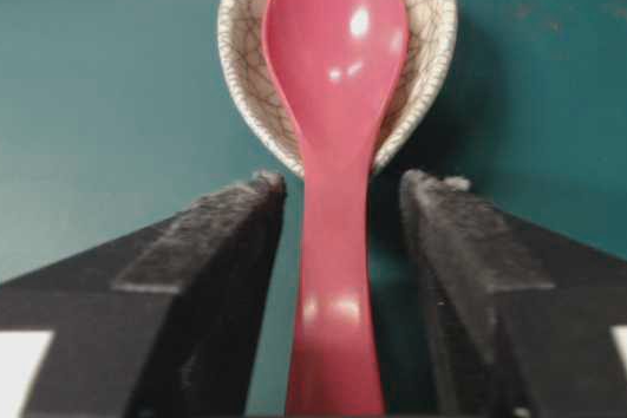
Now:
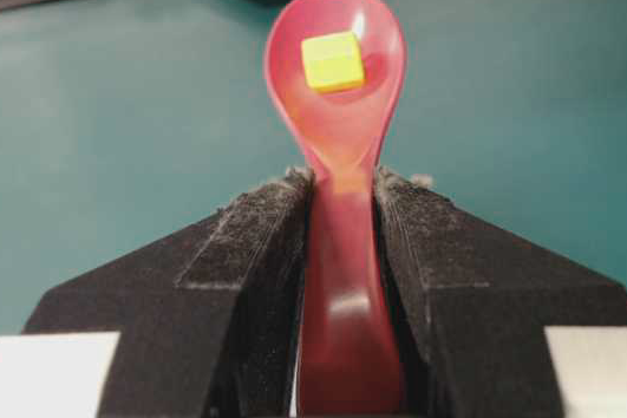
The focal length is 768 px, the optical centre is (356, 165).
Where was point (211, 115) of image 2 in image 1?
out of view
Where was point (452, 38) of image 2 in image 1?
out of view
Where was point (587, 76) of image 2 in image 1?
out of view
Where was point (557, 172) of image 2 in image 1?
out of view
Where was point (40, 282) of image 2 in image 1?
out of view
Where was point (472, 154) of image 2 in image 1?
out of view
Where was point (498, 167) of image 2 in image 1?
out of view
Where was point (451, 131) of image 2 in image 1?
out of view
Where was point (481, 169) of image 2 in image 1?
out of view
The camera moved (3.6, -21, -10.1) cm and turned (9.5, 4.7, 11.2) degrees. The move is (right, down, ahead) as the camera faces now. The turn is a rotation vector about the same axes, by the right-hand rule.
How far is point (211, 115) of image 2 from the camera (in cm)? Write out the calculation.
Same point in image 1: out of view, so can't triangulate
Estimated depth: about 55.8 cm
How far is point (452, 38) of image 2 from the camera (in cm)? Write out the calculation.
Same point in image 1: out of view, so can't triangulate
Estimated depth: about 57.5 cm
